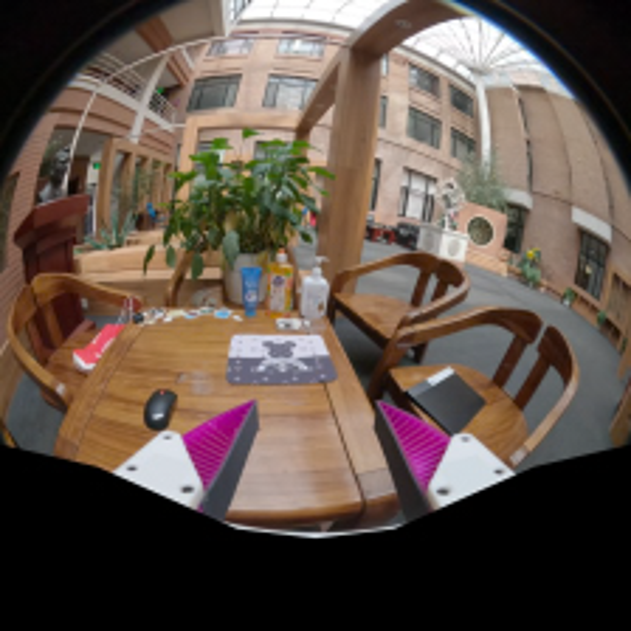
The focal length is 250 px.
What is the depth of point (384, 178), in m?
6.366
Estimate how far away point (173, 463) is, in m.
0.072
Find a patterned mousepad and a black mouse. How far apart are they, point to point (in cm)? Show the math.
Patterned mousepad: at (280, 359), depth ≈ 60.1 cm
Black mouse: at (159, 409), depth ≈ 35.6 cm
Offset across the image ≈ 20.8 cm
Depth offset = 60.1 − 35.6 = 24.5 cm
Total distance = √(offset across the image² + depth offset²) = √(20.8² + 24.5²) = 32.1 cm
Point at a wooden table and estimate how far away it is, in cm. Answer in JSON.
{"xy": [283, 423], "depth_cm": 42.0}
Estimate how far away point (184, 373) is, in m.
0.495
